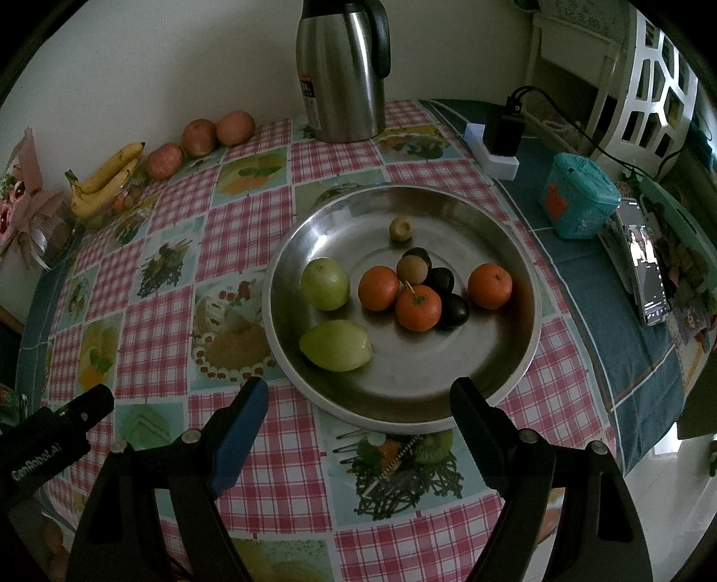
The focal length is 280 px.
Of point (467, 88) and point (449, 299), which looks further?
point (467, 88)

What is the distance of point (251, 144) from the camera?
1.318 ft

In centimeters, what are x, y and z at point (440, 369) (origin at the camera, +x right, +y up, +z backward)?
(6.6, -4.9, -20.6)

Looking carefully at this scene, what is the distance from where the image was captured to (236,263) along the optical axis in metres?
0.275

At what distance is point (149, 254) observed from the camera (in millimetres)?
305

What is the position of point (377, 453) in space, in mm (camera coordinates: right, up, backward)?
(14, -107, -180)

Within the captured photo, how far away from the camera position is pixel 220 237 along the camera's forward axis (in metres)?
0.297

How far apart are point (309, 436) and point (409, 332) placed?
0.379 ft

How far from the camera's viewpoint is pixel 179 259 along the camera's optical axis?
0.291 meters

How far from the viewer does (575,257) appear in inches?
9.64

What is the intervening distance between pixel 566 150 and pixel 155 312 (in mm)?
722

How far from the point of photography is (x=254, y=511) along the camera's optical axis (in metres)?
0.159

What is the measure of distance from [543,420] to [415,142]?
1.279 feet

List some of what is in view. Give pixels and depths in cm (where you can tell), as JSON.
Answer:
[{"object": "metal dish", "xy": [533, 322], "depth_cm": 18.5}, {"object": "steel jug", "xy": [342, 67]}, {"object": "small brown fruit", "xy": [411, 267], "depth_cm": 21.1}]

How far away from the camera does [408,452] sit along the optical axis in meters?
0.178

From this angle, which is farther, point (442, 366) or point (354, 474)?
point (442, 366)

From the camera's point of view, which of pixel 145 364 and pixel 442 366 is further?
pixel 145 364

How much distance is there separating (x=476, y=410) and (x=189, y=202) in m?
0.435
